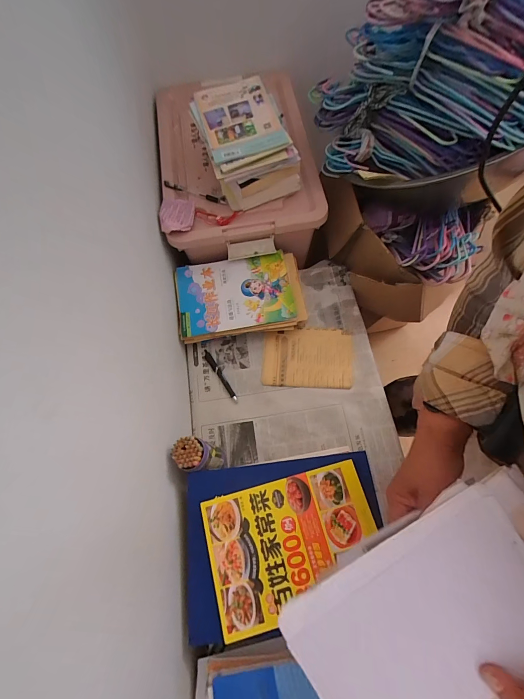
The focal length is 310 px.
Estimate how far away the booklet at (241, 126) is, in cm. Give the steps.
Endpoints: (230, 82), (258, 157)
Actual size ~ 16.3 cm
Size in pixels = sqrt((258 - 230)**2 + (157 - 82)**2) = 80 px
Distance from the camera = focal length * actual size / size in pixels = 310 * 16.3 / 80 = 63.2 cm
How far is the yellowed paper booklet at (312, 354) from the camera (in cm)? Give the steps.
Endpoints: (262, 356), (353, 359)
Actual size ~ 20.8 cm
Size in pixels = sqrt((353 - 262)**2 + (359 - 356)**2) = 91 px
Distance from the camera = focal length * actual size / size in pixels = 310 * 20.8 / 91 = 70.9 cm
